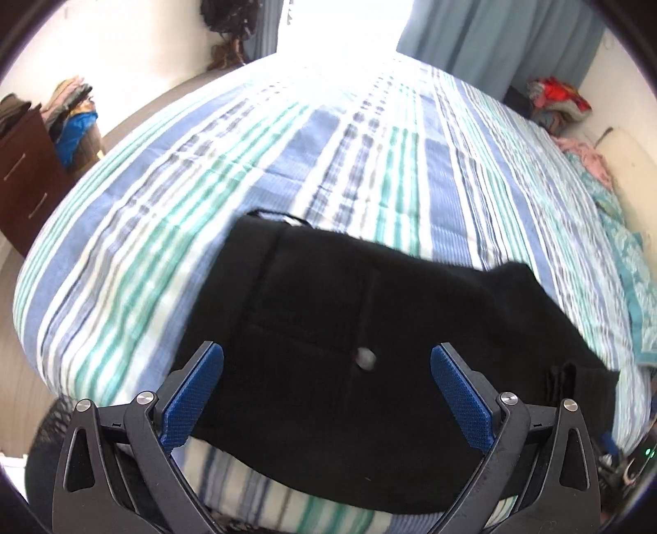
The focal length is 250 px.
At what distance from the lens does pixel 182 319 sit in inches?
6.50

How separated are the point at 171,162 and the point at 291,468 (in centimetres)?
33.4

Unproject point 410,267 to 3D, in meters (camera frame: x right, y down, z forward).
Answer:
(0.059, -0.004, 0.170)

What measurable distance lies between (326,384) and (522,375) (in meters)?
0.187

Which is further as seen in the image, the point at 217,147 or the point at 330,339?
the point at 217,147

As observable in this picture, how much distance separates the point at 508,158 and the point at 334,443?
0.746 m

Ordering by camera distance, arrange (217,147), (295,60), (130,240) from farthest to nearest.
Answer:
1. (295,60)
2. (217,147)
3. (130,240)

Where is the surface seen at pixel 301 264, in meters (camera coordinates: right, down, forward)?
(-0.015, -0.005, 0.150)

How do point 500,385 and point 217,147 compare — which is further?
point 217,147

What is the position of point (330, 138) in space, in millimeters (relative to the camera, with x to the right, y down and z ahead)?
(7, -195, 332)

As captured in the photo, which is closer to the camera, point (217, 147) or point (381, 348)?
point (381, 348)

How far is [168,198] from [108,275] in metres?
0.102

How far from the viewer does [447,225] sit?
0.916ft

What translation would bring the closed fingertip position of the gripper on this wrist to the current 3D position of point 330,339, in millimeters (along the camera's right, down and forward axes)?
(3, 4, 13)

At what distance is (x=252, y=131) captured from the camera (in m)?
0.310

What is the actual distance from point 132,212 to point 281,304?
20.6 cm

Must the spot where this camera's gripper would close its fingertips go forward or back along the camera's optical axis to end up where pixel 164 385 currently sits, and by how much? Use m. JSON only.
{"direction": "back", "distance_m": 0.059}

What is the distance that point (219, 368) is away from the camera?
10.4cm

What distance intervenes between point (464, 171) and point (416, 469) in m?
0.434

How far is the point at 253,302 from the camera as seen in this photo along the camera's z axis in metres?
0.139

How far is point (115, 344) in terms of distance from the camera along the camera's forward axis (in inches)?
5.58

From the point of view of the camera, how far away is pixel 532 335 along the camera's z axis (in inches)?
7.57

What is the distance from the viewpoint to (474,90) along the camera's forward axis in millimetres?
937

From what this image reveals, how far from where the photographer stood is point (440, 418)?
0.141 meters

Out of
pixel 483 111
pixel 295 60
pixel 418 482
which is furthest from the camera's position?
pixel 483 111

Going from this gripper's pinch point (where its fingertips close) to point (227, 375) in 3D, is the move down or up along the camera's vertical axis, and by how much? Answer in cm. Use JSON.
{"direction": "down", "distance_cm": 2.4}

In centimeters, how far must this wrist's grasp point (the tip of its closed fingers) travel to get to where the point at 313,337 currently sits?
1.3
